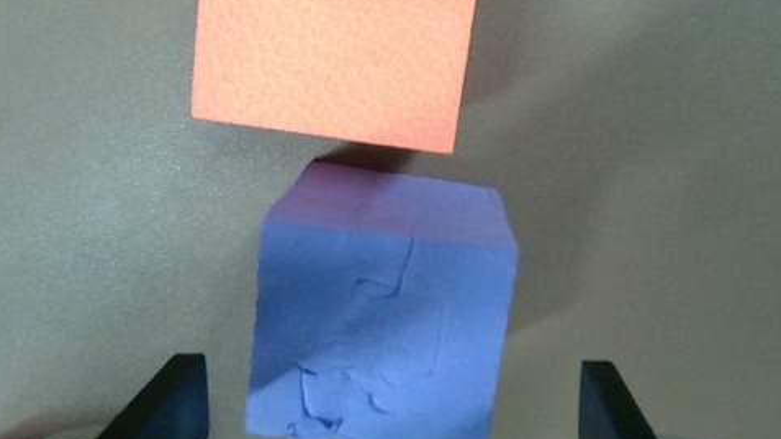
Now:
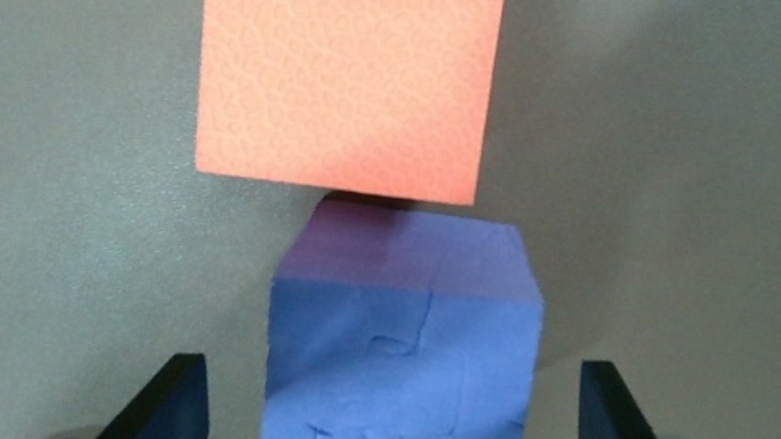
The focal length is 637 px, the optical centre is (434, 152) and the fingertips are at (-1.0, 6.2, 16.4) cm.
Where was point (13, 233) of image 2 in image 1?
[13, 192]
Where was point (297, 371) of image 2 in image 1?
[284, 313]
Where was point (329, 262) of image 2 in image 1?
[316, 211]
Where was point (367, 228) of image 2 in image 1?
[354, 185]
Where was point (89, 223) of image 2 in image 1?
[86, 183]
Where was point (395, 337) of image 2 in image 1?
[378, 279]
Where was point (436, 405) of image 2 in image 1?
[416, 346]
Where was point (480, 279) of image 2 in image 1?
[460, 229]
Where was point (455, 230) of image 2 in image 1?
[439, 190]
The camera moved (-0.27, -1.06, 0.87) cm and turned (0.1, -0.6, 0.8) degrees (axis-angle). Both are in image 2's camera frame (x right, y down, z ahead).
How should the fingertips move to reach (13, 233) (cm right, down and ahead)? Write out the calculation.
In image 1: (13, 192)
Lens distortion: small
With the camera's turn undone = (13, 192) rotated by (-0.1, 0.6, -0.8) degrees = (23, 199)
Shift in y = 199 - 233 = -34 px
Pixels from centre = 199 - 152 = 47 px
Depth = (focal length · move down - pixels from centre · move ahead) / shift = (637 · (-1.06) - 47 · 0.87) / (-34) = (-675.22 - 40.89) / (-34) = -716.11 / (-34) = 21.1 cm
Right of the camera ≈ -14.1 cm
Down from the camera ≈ 2.7 cm
From the fingertips = (right, down, depth) - fingertips = (-14.1, 2.7, 21.1) - (-1.0, 6.2, 16.4) = (-13.1, -3.5, 4.7) cm
Between the fingers? no
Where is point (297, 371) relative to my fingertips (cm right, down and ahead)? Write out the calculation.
In image 1: (284, 313)
Lens distortion: small
With the camera's turn undone = (284, 313) rotated by (-0.1, 0.6, -0.8) degrees = (293, 316)
Shift in y = 316 - 371 = -55 px
Pixels from centre = 316 - 152 = 164 px
Depth = (focal length · move down - pixels from centre · move ahead) / shift = (637 · (-1.06) - 164 · 0.87) / (-55) = (-675.22 - 142.68) / (-55) = -817.9 / (-55) = 14.9 cm
Right of the camera = (x - centre x) · depth / focal length = (297 - 434) · 14.9 / 637 = -3.2 cm
Down from the camera = (y - centre y) · depth / focal length = (371 - 152) · 14.9 / 637 = 5.1 cm
From the fingertips = (right, down, depth) - fingertips = (-3.2, 5.1, 14.9) - (-1.0, 6.2, 16.4) = (-2.2, -1.1, -1.5) cm
Between the fingers? maybe
